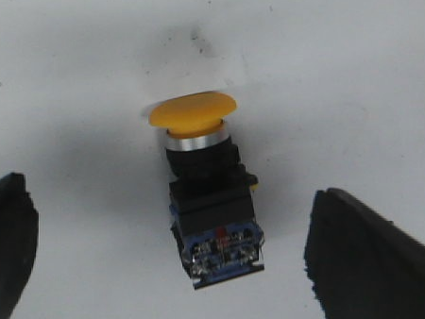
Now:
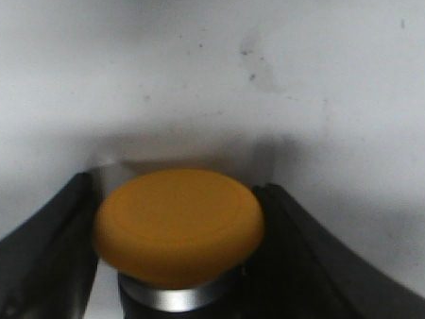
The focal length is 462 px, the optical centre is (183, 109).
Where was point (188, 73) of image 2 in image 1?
[166, 55]
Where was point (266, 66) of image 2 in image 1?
[207, 44]
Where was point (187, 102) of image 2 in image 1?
[169, 71]
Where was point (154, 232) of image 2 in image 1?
[166, 124]
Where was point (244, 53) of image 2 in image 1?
[193, 39]
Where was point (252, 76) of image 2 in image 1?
[201, 51]
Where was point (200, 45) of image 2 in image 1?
[170, 39]
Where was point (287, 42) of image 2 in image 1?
[214, 29]
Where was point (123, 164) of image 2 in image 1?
[141, 112]
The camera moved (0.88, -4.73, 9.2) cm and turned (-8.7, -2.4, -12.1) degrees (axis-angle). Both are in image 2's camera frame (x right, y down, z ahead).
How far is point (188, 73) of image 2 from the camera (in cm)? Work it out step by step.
Same point in image 1: (166, 55)
Lens distortion: small
Corrected for the turn = (166, 55) rotated by (8.7, 2.4, 12.1) degrees = (205, -18)
Disparity in y = -18 - 73 = -91 px
Pixels from centre = -18 - 109 = -127 px
Depth = (focal length · move down - pixels from centre · move ahead) / disparity = (462 · (-4.73) - (-127) · 9.2) / (-91) = (-2185.26 - (-1168.4)) / (-91) = -1016.86 / (-91) = 11.2 cm
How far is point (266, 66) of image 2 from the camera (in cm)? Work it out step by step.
Same point in image 1: (207, 44)
Lens distortion: small
Corrected for the turn = (207, 44) rotated by (8.7, 2.4, 12.1) degrees = (249, -21)
Disparity in y = -21 - 66 = -87 px
Pixels from centre = -21 - 109 = -130 px
Depth = (focal length · move down - pixels from centre · move ahead) / disparity = (462 · (-4.73) - (-130) · 9.2) / (-87) = (-2185.26 - (-1196)) / (-87) = -989.26 / (-87) = 11.4 cm
